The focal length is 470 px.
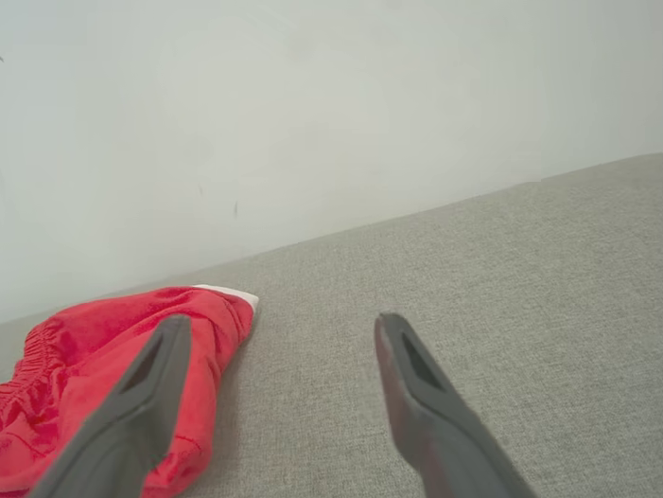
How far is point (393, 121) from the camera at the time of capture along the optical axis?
1.843 feet

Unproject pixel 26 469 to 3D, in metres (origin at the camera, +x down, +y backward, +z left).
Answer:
(0.107, -0.200, 0.149)

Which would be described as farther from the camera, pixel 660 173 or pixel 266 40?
pixel 266 40

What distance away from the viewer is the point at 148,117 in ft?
1.795

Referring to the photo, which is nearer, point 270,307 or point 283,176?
point 270,307

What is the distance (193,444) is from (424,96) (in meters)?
0.474

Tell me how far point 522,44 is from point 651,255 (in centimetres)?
32.7

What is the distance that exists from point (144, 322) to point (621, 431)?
259 millimetres

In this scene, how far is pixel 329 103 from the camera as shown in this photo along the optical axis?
0.551 m

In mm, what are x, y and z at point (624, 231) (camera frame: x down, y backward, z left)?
(-11, -323, -197)

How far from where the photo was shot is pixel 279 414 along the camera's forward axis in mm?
241

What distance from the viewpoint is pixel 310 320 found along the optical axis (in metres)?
0.312

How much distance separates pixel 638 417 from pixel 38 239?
67.3cm

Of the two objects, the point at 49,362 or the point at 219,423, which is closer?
the point at 219,423

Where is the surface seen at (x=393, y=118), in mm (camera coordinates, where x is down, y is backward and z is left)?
(-149, -561, -71)

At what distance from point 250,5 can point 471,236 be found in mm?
341

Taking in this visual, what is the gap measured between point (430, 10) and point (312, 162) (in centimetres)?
19.8

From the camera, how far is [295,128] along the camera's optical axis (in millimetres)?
561

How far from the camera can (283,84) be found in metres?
0.541

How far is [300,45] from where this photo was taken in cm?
52.6

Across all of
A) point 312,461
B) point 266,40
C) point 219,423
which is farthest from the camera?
point 266,40

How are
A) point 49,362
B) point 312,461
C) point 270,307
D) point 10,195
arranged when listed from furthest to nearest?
point 10,195 > point 270,307 > point 49,362 > point 312,461

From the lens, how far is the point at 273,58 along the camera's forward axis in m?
0.529
